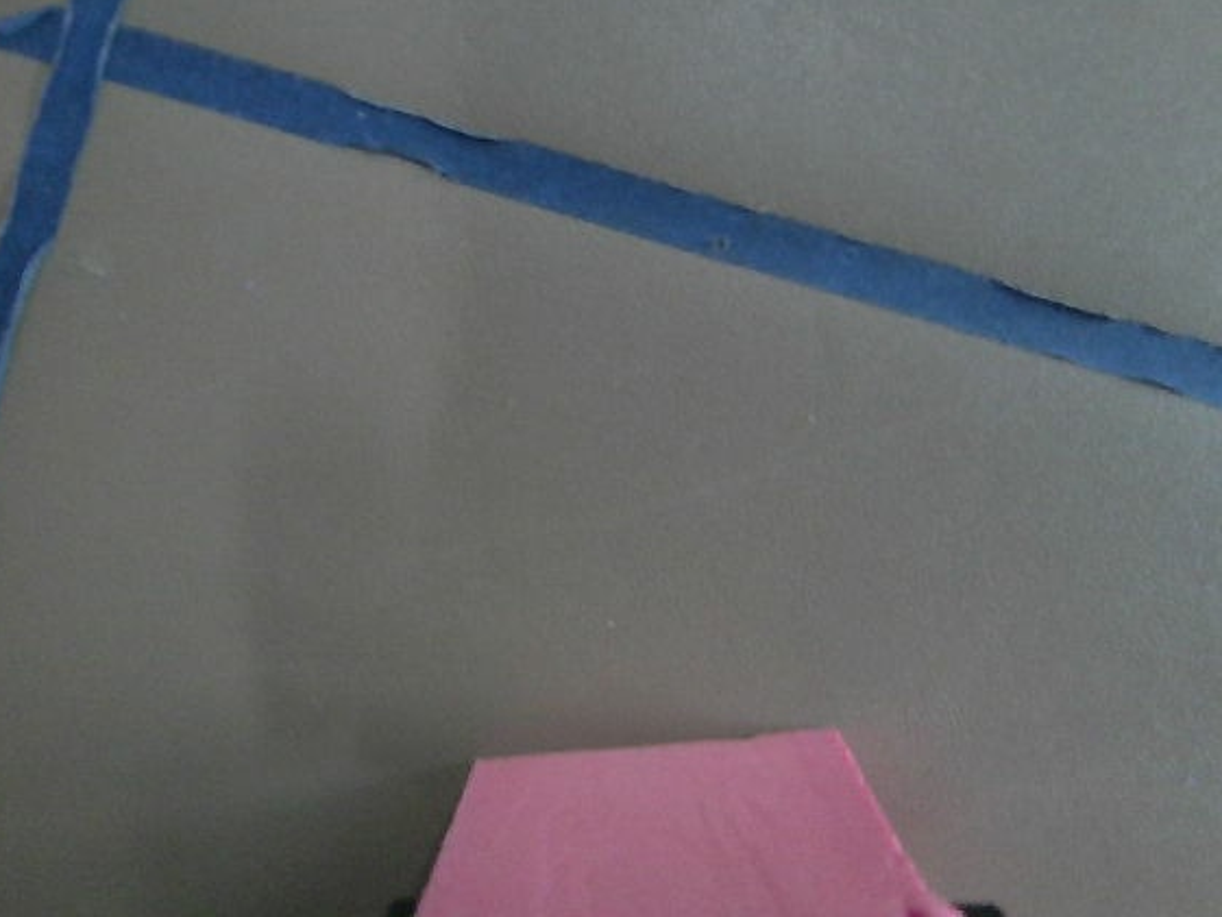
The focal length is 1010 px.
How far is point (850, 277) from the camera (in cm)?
17.0
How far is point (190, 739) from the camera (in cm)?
17.4
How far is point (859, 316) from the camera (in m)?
0.170
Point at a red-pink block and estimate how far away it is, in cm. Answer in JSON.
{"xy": [752, 828], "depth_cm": 14.1}
